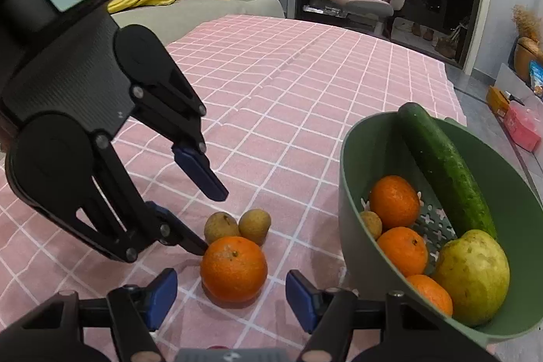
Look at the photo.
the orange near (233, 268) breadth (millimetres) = 41
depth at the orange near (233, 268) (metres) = 0.172
